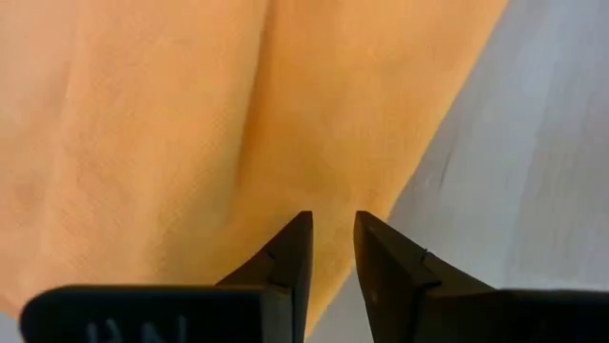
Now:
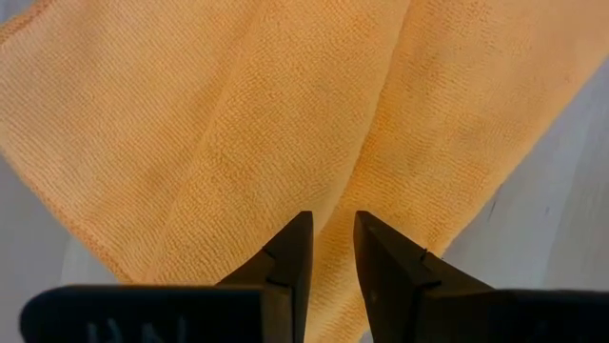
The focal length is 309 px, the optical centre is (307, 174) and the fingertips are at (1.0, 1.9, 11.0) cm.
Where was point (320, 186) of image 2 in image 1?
[209, 163]
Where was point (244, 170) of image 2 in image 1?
[112, 163]
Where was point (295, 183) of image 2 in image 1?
[176, 166]
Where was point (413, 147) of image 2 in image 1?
[324, 93]
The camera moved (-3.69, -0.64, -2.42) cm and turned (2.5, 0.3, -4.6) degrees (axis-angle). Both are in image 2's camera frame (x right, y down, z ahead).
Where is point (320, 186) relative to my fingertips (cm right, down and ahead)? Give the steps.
Same point in image 1: (209, 163)
Lens distortion: small
Corrected for the turn = (209, 163) rotated by (-2.5, -0.3, 4.6) degrees = (208, 169)
Disparity in x = 208 - 320 = -112 px
Pixels from centre = 208 - 307 = -99 px
Depth = (focal length * move right - pixels from centre * move ahead) / disparity = (309 * (-3.69) - (-99) * (-2.42)) / (-112) = (-1140.21 - 239.58) / (-112) = -1379.79 / (-112) = 12.3 cm
Right of the camera = (x - centre x) * depth / focal length = (320 - 307) * 12.3 / 309 = 0.5 cm
Down from the camera = (y - centre y) * depth / focal length = (186 - 174) * 12.3 / 309 = 0.5 cm
From the fingertips = (right, down, depth) - fingertips = (0.5, 0.5, 12.3) - (1.0, 1.9, 11.0) = (-0.5, -1.4, 1.3) cm
Between the fingers? no
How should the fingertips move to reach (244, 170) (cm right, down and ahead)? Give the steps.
Same point in image 1: (112, 163)
Lens distortion: small
Corrected for the turn = (112, 163) rotated by (-2.5, -0.3, 4.6) degrees = (111, 161)
Disparity in x = 111 - 244 = -133 px
Pixels from centre = 111 - 307 = -196 px
Depth = (focal length * move right - pixels from centre * move ahead) / disparity = (309 * (-3.69) - (-196) * (-2.42)) / (-133) = (-1140.21 - 474.32) / (-133) = -1614.53 / (-133) = 12.1 cm
Right of the camera = (x - centre x) * depth / focal length = (244 - 307) * 12.1 / 309 = -2.5 cm
Down from the camera = (y - centre y) * depth / focal length = (170 - 174) * 12.1 / 309 = -0.2 cm
From the fingertips = (right, down, depth) - fingertips = (-2.5, -0.2, 12.1) - (1.0, 1.9, 11.0) = (-3.5, -2.1, 1.1) cm
Between the fingers? no
